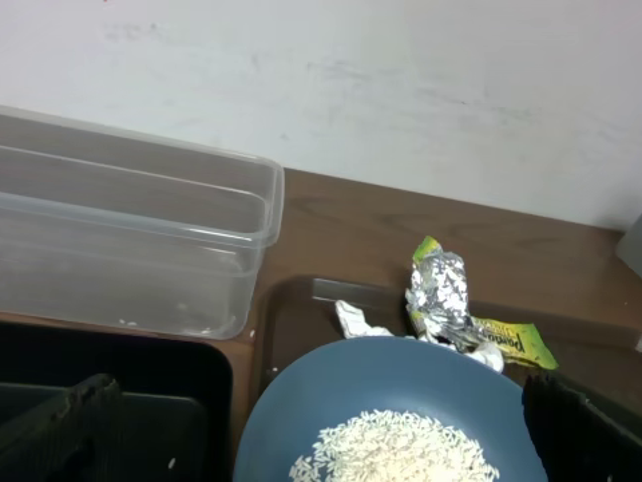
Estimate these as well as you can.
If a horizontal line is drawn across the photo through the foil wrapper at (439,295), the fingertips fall below it.
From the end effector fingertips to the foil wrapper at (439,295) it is 28.7 cm.
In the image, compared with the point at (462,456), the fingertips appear higher.
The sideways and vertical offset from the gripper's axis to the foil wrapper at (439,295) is 9.8 cm right and 12.8 cm down.
